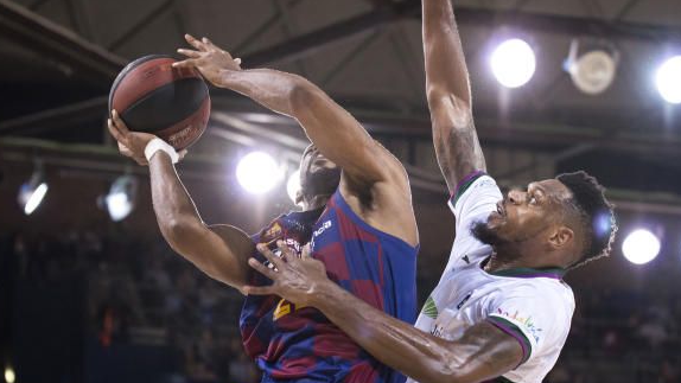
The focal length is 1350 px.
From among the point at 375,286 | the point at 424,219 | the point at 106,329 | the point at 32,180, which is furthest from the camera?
the point at 424,219

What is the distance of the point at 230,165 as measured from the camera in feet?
56.3

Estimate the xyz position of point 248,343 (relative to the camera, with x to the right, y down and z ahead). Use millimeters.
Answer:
(-329, 545, 4884)

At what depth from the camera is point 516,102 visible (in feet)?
67.0

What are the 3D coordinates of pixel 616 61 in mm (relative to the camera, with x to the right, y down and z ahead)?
(2714, -1285, 13155)

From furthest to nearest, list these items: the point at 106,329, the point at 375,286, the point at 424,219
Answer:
the point at 424,219 > the point at 106,329 > the point at 375,286

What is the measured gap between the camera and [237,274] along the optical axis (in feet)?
16.0

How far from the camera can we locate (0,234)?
21591 millimetres

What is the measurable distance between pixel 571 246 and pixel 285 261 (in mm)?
1241

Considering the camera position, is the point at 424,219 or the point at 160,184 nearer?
the point at 160,184

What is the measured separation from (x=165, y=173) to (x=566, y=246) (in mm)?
1506

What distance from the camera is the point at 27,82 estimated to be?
20555 mm

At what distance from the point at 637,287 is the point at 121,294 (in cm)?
1000

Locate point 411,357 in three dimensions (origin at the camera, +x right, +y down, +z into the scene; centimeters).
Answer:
(22, 52, 425)

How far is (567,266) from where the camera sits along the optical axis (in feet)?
16.8

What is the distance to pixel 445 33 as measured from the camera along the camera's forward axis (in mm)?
5551

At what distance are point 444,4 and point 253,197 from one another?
16.6 metres

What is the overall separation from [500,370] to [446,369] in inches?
10.4

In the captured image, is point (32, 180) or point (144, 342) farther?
point (144, 342)

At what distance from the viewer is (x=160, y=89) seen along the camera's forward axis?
4.98 meters

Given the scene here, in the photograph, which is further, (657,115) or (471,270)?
(657,115)

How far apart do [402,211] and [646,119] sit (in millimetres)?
12536

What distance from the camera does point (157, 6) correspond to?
18.7 meters
